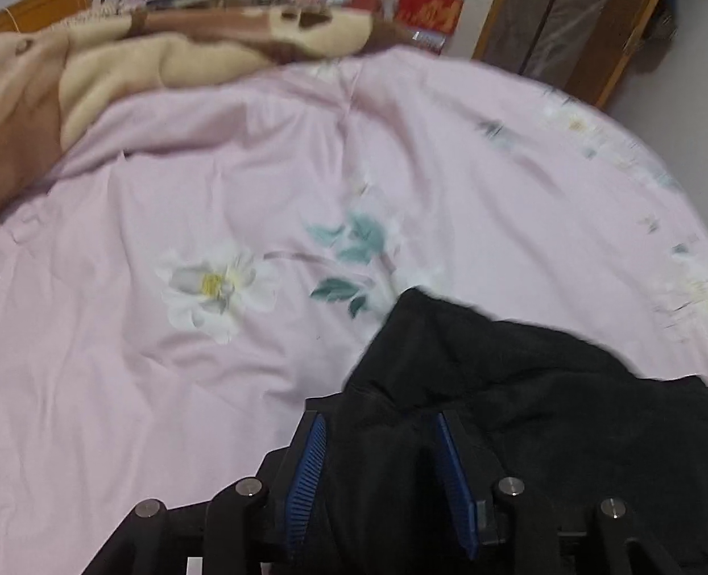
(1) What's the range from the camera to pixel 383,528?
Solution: 0.106 m
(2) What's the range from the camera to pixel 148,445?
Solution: 0.189 m
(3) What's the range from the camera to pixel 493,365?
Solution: 0.172 m
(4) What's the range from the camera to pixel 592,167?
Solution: 0.499 m
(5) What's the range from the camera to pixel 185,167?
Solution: 0.353 m
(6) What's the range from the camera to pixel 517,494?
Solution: 0.063 m
